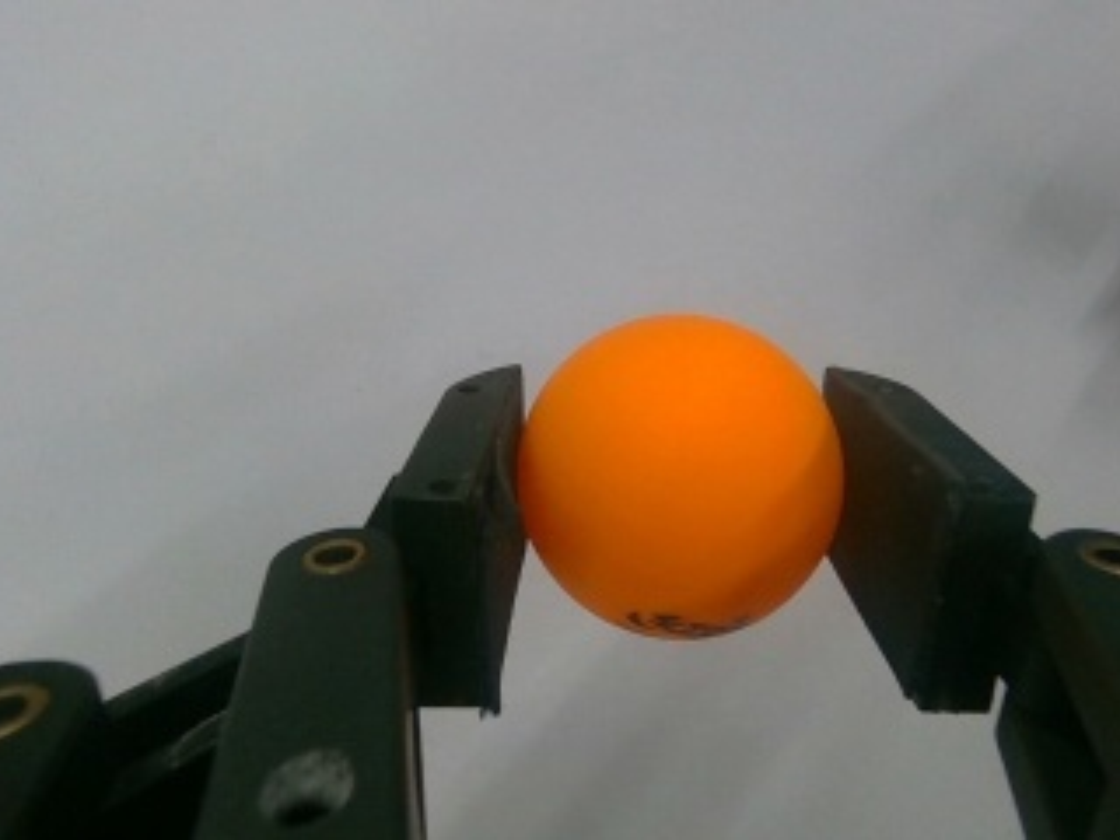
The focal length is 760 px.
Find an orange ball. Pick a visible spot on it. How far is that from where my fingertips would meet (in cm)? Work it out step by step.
Where the fingertips would meet: pixel (663, 433), depth ≈ 11.2 cm
Orange ball: pixel (680, 453), depth ≈ 8.2 cm
Ahead = object depth - fingertip depth = 8.2 - 11.2 = -3.0 cm
Right of the fingertips ≈ -0.1 cm
Down from the fingertips ≈ 0.2 cm
Total distance = sqrt(ahead^2 + right^2 + down^2) = sqrt((-3.0)^2 + (-0.1)^2 + 0.2^2) = 3.0 cm
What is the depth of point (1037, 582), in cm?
7.0
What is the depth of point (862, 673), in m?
0.179
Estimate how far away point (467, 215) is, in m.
0.241
